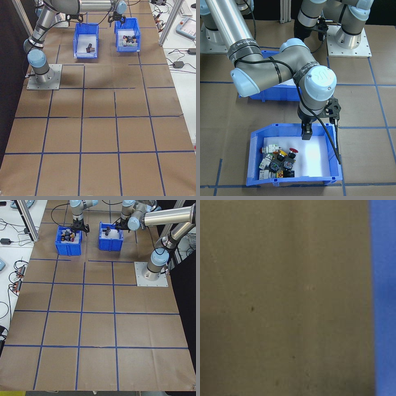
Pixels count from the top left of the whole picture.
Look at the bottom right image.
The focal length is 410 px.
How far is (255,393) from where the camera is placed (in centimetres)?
28.0

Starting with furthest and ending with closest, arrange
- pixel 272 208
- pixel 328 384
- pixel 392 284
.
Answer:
pixel 328 384 > pixel 272 208 > pixel 392 284

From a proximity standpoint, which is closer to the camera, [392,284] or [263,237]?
[392,284]

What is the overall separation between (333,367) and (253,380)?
0.05m

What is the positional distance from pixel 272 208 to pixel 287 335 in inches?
3.15

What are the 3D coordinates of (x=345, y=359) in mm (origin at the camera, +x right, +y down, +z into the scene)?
(30, 39, 266)

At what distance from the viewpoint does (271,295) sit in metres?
0.26

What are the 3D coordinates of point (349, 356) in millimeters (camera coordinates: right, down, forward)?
(33, 37, 265)

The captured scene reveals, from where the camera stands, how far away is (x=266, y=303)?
10.32 inches

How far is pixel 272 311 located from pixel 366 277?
6.2 cm

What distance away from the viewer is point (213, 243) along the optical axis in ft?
0.84

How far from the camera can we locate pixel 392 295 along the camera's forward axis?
0.11 metres

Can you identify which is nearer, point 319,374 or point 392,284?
point 392,284

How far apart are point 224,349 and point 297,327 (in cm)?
4.9

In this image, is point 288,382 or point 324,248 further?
point 288,382

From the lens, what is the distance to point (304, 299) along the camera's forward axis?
0.847 feet

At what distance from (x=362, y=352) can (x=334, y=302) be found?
3.7 centimetres

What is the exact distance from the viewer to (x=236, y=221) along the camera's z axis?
0.820 feet

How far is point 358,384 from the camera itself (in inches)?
10.60

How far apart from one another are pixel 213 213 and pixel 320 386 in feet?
0.42

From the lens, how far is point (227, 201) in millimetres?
247

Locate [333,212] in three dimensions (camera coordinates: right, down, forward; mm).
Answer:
(20, -51, 240)

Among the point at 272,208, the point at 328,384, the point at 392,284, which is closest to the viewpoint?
the point at 392,284
